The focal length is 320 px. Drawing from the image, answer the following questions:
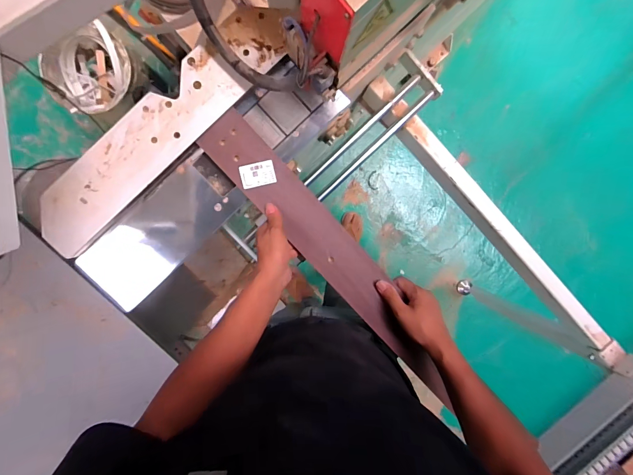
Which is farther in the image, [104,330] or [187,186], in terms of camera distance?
[187,186]

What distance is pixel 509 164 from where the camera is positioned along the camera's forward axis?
1.49 metres

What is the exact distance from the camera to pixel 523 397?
1328 millimetres

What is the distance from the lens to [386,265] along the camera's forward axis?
1.55 metres

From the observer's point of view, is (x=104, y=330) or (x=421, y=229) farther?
(x=421, y=229)

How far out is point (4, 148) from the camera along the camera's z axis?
0.31 metres

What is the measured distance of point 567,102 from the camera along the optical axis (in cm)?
155.6

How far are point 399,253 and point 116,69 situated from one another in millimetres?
1318

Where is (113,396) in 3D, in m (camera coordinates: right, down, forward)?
(-0.393, 0.308, 0.616)

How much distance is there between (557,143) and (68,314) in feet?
6.38

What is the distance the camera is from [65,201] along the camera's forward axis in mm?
545

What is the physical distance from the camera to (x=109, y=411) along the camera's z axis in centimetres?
61.3

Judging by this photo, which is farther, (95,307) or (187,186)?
(187,186)

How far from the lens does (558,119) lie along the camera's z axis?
1.60 meters

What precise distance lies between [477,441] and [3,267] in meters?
0.85

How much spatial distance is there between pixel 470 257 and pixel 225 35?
4.623 feet

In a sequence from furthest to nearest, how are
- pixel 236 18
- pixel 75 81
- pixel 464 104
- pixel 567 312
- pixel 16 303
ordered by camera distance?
1. pixel 464 104
2. pixel 75 81
3. pixel 567 312
4. pixel 16 303
5. pixel 236 18

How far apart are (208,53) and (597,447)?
1104 millimetres

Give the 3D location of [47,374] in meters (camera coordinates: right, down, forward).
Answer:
(-0.525, 0.267, 0.622)

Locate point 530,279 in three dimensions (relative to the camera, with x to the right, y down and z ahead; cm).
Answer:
(53.3, 10.5, 79.0)

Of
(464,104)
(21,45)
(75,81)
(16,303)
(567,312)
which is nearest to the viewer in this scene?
(21,45)

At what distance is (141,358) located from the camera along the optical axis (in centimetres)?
62.2

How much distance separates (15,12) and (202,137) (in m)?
0.26
